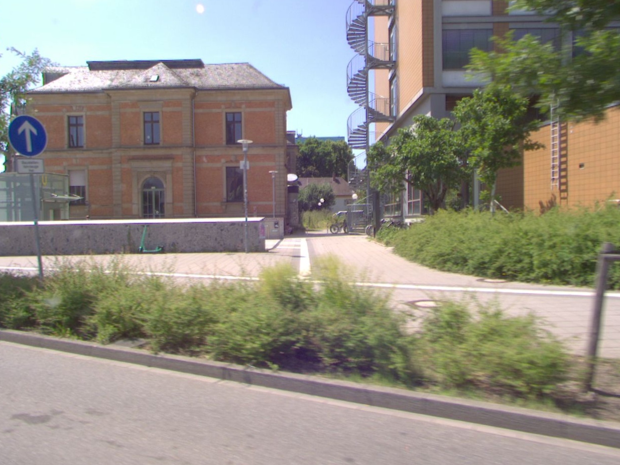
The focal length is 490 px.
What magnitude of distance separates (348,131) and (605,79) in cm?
3150

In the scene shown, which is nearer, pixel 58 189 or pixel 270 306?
pixel 270 306

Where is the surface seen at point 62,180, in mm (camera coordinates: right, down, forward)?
(-15699, -3173, 30861)

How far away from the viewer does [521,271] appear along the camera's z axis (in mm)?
10283

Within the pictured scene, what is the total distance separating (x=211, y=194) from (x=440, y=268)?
91.2 ft

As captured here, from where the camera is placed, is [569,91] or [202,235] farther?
[202,235]

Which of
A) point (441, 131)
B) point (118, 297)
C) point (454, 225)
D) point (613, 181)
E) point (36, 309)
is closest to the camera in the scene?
point (118, 297)

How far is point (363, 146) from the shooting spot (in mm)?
35189

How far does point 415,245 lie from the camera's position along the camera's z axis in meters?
15.1

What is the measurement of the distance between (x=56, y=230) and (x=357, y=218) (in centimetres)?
2131

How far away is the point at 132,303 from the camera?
6477mm

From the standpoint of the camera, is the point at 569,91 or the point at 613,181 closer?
the point at 569,91

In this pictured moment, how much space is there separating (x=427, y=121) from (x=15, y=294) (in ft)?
63.6

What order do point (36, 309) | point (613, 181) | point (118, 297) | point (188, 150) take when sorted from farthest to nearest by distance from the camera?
point (188, 150) → point (613, 181) → point (36, 309) → point (118, 297)

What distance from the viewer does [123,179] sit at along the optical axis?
122ft

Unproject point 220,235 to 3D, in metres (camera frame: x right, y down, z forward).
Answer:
(-3.56, 0.12, 19.52)

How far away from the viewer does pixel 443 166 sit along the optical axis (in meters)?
21.5

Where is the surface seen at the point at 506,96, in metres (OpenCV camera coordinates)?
(1.97, -1.31, 4.98)

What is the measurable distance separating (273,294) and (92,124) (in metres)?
37.4

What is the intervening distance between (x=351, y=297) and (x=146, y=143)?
35.4m

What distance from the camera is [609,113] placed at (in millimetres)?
4076

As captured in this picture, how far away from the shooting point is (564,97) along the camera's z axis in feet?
13.9

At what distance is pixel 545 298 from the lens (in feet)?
27.7
